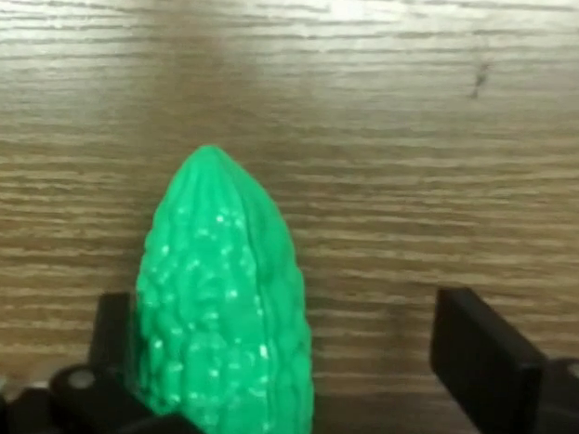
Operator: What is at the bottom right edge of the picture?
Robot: A black gripper finger
Operator: Give me the direct distance from the spot at (128, 151) to the spot at (436, 46). Give it in mm. Tell me briefly.
Robot: About 92 mm, straight-line.
Operator: Guess how far the point at (227, 306) is from the lens. Give it in mm. Tell me briefly.
Robot: Estimated at 155 mm.
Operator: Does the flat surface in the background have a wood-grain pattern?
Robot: Yes, it does.
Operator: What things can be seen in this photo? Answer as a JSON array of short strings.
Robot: ["green bumpy corn-shaped toy", "black gripper fingers", "brown wood-grain surface"]
